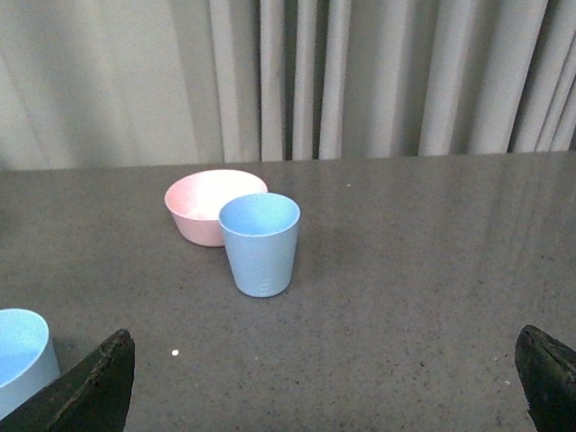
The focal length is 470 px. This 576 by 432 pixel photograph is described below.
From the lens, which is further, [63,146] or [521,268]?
[63,146]

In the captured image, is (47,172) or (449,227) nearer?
(449,227)

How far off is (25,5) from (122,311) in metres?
0.431

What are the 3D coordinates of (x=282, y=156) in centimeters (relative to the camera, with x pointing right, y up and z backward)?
(-0.9, 9.1, -71.9)

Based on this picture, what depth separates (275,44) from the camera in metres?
0.610

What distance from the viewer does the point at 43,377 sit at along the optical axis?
29.8 cm

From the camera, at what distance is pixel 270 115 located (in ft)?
2.205

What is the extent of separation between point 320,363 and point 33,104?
559 mm

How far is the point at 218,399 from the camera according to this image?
1.144ft

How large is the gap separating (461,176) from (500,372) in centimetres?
36.3

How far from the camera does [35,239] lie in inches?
21.41

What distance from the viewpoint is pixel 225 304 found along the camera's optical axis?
441 millimetres

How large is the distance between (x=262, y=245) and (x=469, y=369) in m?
0.200

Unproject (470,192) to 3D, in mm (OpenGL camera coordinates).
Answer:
(247, 31, -629)

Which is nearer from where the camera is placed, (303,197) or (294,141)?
(303,197)

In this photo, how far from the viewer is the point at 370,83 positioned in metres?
0.676

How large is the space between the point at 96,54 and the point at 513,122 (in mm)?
611

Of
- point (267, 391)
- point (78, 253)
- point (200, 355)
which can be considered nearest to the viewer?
point (267, 391)

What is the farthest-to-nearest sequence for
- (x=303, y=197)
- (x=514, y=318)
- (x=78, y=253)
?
1. (x=303, y=197)
2. (x=78, y=253)
3. (x=514, y=318)

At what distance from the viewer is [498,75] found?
0.659 metres

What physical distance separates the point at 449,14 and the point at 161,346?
0.543 m

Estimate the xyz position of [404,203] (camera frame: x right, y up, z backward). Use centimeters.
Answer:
(15.2, 1.6, -60.7)

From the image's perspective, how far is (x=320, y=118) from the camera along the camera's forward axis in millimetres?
692
